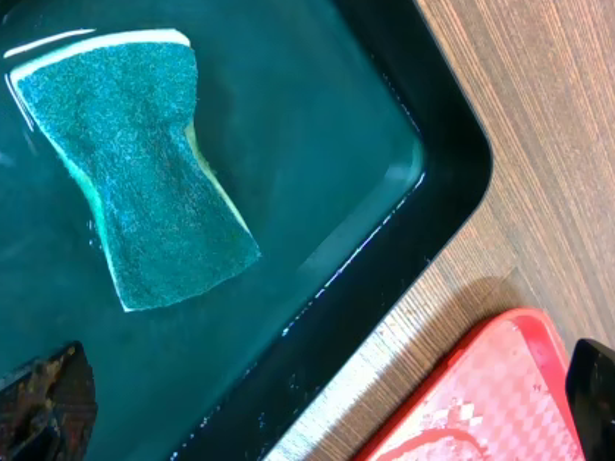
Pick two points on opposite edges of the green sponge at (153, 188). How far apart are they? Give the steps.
Real span ≈ 9.0 cm
Edge pixels: (88, 39), (200, 293)
Span in pixels = √((200 - 88)² + (293 - 39)²) = 278 px
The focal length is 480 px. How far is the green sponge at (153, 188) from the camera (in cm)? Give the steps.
Depth = focal length · real span / span in pixels = 480 · 9.0 / 278 = 15.5 cm
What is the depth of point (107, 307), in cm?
18.7
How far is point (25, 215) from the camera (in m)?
0.166
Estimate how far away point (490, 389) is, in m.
0.324
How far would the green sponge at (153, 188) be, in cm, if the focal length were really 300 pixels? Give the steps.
Depth = focal length · real span / span in pixels = 300 · 9.0 / 278 = 9.7 cm
